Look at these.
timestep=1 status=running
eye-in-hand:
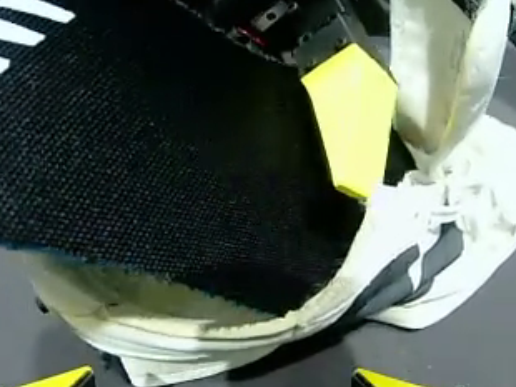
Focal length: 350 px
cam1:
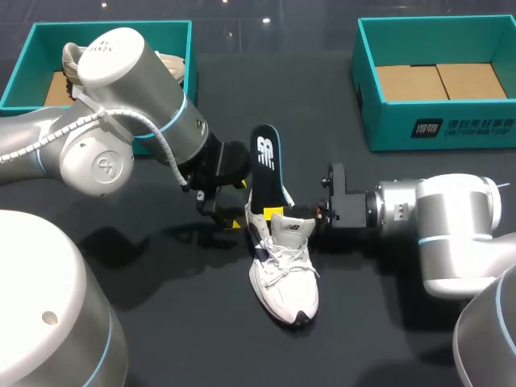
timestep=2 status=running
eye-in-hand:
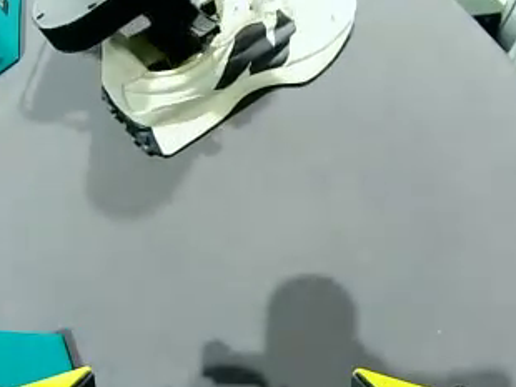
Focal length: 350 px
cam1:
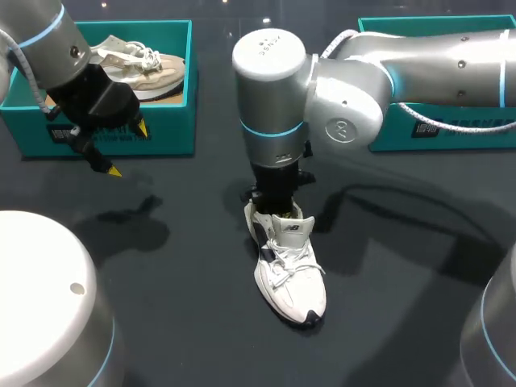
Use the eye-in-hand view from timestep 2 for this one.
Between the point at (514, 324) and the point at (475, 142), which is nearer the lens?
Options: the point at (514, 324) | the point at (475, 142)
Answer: the point at (514, 324)
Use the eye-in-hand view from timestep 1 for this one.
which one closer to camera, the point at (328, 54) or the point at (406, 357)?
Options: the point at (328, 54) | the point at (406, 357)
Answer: the point at (328, 54)
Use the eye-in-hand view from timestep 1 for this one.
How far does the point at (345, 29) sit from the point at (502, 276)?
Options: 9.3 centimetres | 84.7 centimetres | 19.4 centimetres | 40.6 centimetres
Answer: 19.4 centimetres
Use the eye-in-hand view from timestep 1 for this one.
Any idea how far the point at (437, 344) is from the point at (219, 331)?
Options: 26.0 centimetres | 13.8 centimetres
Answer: 13.8 centimetres
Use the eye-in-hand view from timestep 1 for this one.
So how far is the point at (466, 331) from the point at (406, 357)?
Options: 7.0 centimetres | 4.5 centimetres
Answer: 4.5 centimetres
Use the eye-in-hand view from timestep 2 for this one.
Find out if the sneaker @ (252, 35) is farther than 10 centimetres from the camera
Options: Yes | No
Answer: Yes
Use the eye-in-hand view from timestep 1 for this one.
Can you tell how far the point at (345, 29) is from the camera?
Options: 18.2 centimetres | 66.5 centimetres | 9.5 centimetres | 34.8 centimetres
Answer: 9.5 centimetres
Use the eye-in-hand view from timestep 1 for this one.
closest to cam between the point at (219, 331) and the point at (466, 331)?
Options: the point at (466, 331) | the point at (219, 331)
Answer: the point at (219, 331)
